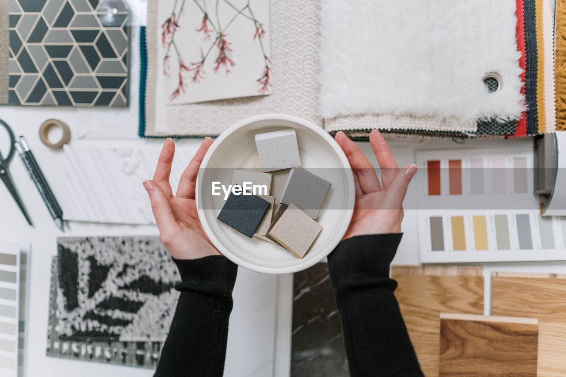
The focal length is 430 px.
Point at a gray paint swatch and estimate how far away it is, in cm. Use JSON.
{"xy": [520, 174], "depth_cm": 65.2}
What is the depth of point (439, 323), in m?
0.642
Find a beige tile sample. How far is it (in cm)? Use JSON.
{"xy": [295, 231], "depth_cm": 52.6}
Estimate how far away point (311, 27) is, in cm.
62.3
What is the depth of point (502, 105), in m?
0.600
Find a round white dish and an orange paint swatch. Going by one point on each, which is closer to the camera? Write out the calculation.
Round white dish: at (243, 159), depth ≈ 56.9 cm
Orange paint swatch: at (455, 177), depth ≈ 66.0 cm
Depths: 56.9 < 66.0
Closer to the camera: round white dish
